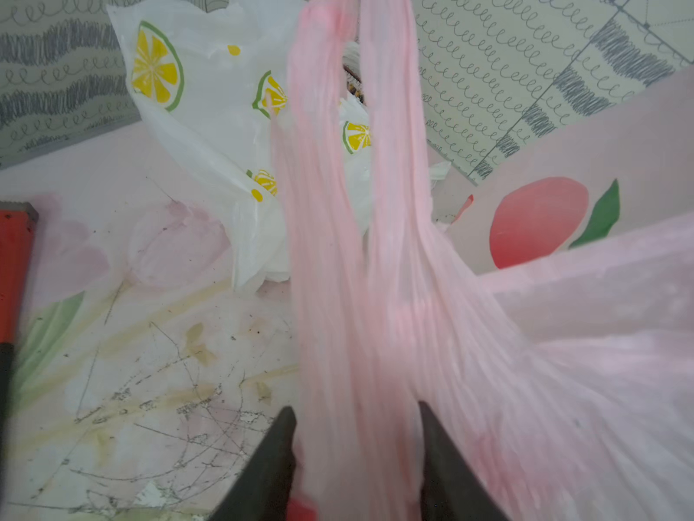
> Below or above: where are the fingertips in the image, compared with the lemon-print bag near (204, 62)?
Below.
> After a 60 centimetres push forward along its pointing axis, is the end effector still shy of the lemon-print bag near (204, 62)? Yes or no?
No.
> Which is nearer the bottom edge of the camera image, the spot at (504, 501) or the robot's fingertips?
The spot at (504, 501).
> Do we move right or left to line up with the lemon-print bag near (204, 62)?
Left!
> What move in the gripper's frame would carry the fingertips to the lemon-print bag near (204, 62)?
15.0 centimetres to the left, 11.9 centimetres up, 28.0 centimetres forward.
